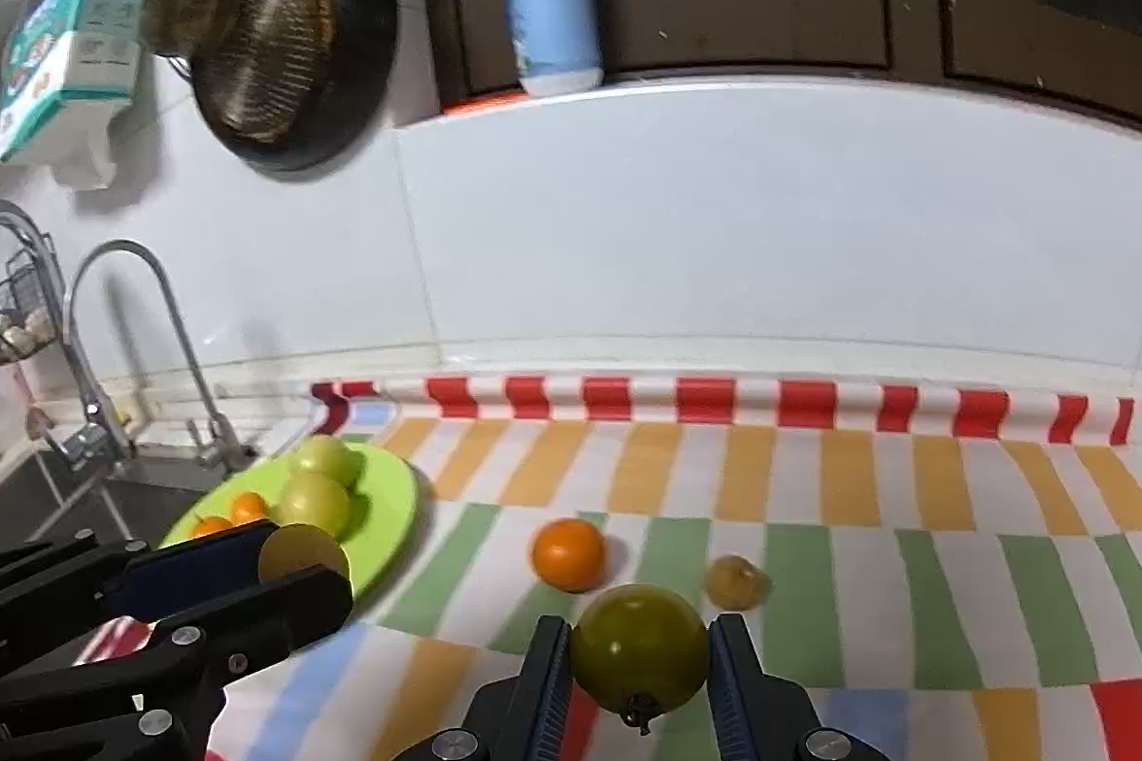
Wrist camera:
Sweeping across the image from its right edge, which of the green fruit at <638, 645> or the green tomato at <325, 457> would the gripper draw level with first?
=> the green fruit
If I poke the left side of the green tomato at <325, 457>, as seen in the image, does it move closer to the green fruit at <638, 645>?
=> yes
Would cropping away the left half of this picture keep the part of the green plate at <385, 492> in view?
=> no
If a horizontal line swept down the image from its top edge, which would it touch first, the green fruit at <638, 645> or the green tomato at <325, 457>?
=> the green tomato
